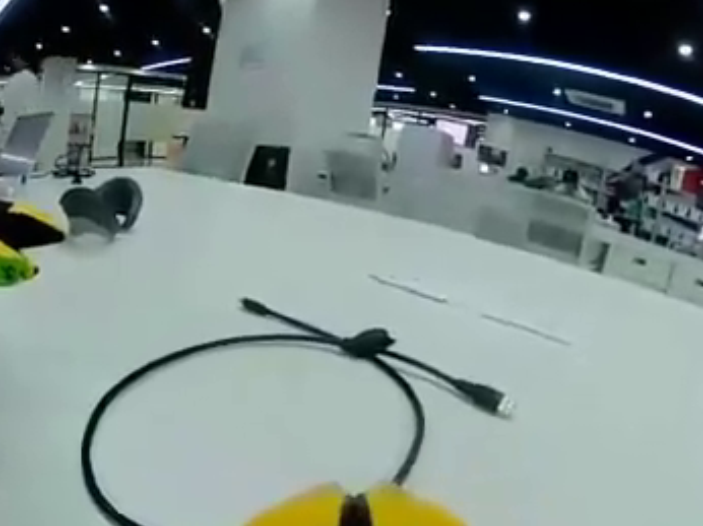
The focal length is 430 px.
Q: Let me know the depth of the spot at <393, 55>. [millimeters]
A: ~5968 millimeters
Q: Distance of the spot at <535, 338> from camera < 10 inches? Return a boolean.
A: false
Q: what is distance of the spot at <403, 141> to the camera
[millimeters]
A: ~2855 millimeters
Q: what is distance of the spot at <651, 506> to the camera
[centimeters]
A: ~21.4 centimeters
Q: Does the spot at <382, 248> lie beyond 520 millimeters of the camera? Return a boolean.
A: true
